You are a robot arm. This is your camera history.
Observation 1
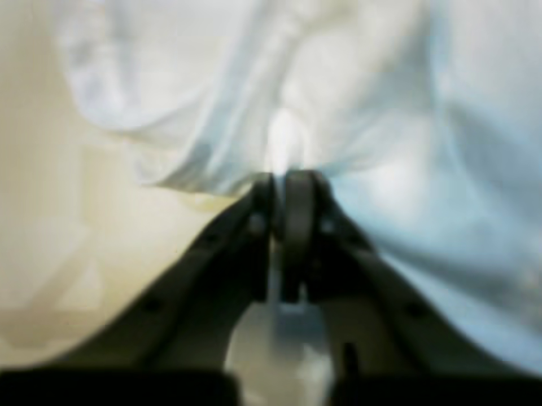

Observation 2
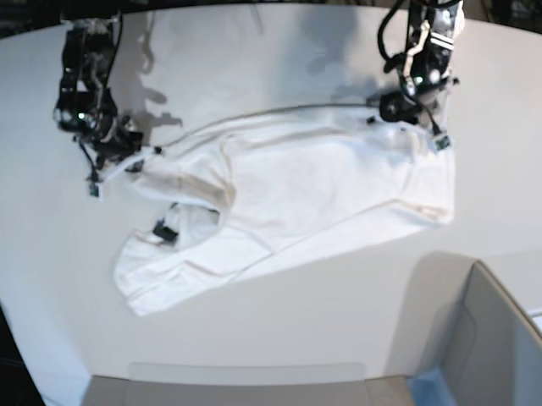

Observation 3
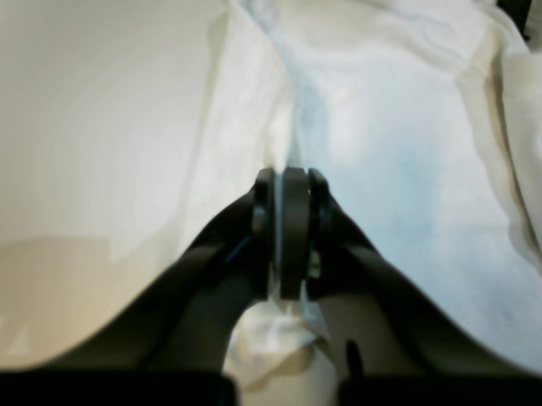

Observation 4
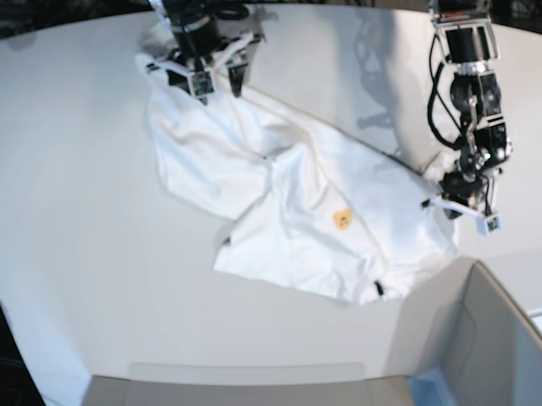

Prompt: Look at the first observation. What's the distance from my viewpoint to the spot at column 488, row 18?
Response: 112 mm.

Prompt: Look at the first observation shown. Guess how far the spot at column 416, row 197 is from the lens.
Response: 117 mm.

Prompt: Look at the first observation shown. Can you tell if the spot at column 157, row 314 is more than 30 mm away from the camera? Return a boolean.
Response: True

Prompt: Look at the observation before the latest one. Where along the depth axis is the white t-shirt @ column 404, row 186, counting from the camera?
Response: 171 mm.

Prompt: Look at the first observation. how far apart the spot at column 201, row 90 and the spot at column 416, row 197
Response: 93 mm.

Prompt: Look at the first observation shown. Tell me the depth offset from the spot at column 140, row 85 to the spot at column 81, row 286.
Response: 21 mm.

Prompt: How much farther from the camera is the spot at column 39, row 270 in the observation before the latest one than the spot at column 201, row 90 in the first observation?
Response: 42 mm.

